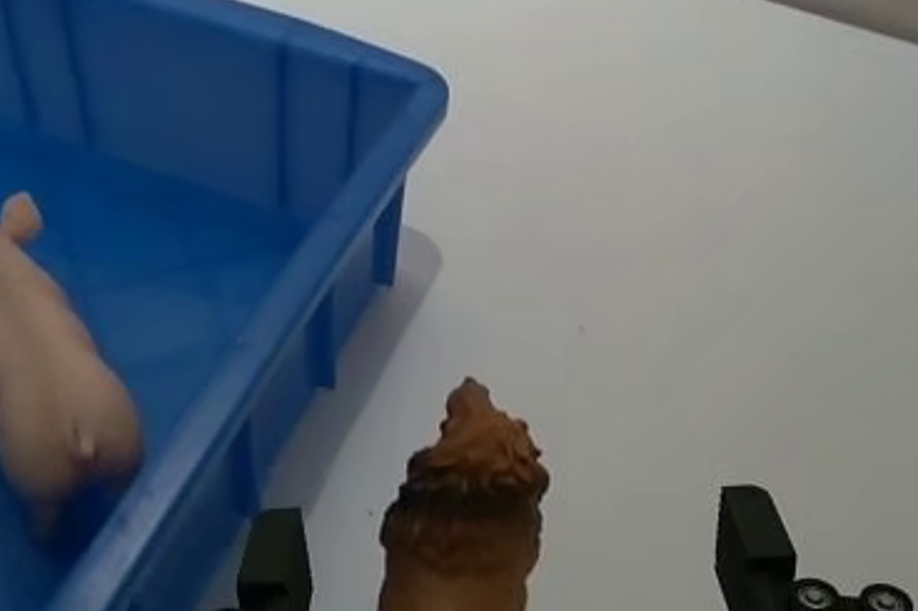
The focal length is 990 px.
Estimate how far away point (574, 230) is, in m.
0.360
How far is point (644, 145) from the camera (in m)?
0.402
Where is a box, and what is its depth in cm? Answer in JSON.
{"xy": [193, 26], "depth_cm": 29.5}
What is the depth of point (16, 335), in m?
0.224
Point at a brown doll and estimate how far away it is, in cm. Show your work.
Pixel: (460, 577)
Opposite edges: (386, 564), (527, 581)
Size in pixels = sqrt((527 - 386)^2 + (581 - 564)^2) = 142 px
Actual size: about 2.9 cm
Depth = focal length * actual size / size in pixels = 990 * 2.9 / 142 = 20.2 cm
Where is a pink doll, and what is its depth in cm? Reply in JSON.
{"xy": [28, 362], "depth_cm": 21.9}
